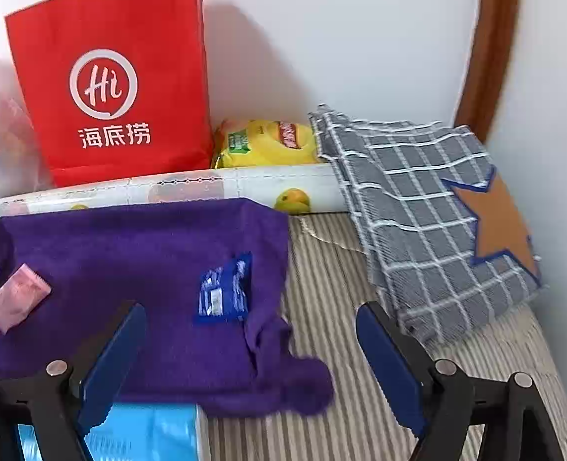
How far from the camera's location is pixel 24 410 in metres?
0.046

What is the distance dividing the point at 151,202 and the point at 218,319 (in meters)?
0.149

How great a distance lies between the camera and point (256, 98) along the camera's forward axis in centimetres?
42.4

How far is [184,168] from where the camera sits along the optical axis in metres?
0.346

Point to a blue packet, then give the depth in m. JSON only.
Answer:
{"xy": [224, 288], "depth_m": 0.249}

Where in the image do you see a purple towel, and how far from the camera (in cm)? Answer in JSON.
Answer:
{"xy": [137, 275], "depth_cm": 27.3}

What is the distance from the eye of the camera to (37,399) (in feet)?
0.155

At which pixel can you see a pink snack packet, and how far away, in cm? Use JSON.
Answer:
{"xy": [17, 293], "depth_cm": 20.9}

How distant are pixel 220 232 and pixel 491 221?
1.099ft

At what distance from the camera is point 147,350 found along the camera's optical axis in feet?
0.723

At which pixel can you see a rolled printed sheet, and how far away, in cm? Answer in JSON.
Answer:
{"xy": [207, 183], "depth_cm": 31.9}

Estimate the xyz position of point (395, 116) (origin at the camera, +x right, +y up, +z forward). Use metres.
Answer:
(0.197, 0.194, 0.478)

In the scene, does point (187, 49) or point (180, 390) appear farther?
point (187, 49)

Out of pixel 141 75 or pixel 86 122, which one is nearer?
pixel 141 75

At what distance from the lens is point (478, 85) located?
0.413 metres

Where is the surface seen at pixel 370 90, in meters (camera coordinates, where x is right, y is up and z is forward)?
(0.144, 0.221, 0.440)

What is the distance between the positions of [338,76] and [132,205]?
1.130 feet

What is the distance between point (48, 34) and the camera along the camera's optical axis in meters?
0.196

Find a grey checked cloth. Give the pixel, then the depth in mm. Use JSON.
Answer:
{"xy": [430, 221], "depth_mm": 318}

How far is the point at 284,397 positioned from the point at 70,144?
35.9cm

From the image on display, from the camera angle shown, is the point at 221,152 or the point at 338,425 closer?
the point at 338,425

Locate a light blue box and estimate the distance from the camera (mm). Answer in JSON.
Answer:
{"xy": [152, 459], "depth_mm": 121}

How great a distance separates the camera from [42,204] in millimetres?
276
